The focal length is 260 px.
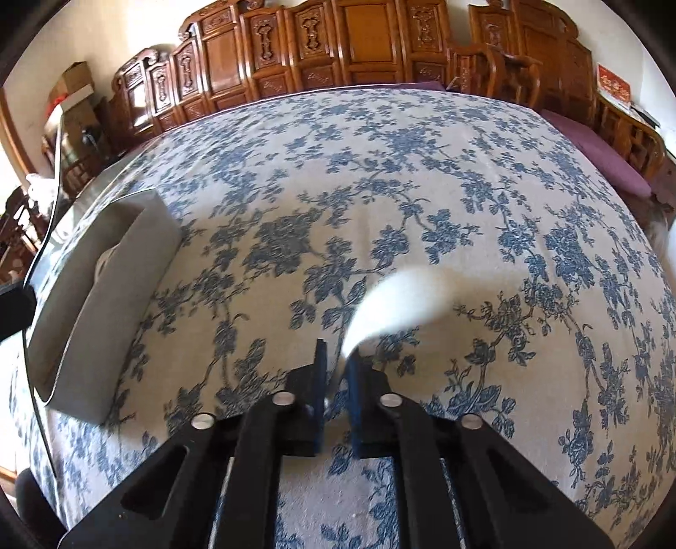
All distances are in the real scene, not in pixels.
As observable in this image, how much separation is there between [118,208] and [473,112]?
0.53 metres

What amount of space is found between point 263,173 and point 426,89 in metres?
0.89

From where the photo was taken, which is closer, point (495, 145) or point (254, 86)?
point (495, 145)

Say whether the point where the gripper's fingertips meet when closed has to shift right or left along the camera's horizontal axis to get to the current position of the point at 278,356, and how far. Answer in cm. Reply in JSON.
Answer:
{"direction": "left", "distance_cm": 3.4}

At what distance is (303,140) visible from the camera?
0.29 meters

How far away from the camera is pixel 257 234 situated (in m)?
0.20

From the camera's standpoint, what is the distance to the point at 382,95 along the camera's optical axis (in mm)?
396

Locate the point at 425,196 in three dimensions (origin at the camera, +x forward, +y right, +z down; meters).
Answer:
(0.199, 0.074, -0.074)

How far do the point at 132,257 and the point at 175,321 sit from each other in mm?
63

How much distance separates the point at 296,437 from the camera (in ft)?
0.22

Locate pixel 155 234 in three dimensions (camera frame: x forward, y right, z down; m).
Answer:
(0.177, -0.152, -0.043)

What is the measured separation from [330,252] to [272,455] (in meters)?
0.14

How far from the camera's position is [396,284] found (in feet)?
0.51

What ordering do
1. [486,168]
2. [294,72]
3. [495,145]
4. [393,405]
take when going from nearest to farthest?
[393,405], [486,168], [495,145], [294,72]

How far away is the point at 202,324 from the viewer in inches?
6.18

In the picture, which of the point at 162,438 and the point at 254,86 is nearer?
the point at 162,438

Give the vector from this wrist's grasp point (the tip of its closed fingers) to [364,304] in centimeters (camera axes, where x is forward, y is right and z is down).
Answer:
(2.0, 1.5, -2.6)

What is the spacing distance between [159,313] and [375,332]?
0.16 metres

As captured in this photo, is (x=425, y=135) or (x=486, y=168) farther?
(x=425, y=135)

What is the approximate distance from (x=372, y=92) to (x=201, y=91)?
1155 mm

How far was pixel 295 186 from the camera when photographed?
0.23 metres

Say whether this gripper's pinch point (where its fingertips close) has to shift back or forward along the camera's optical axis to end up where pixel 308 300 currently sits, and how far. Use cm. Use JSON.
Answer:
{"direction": "forward", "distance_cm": 2.7}

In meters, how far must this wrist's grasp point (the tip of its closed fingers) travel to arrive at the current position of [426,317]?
0.05

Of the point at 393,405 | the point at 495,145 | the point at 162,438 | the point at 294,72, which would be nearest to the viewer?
the point at 393,405

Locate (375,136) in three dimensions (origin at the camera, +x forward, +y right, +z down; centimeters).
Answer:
(27.8, 4.7, -18.1)

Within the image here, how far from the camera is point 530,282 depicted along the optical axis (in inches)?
5.47

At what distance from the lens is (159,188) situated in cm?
28.9
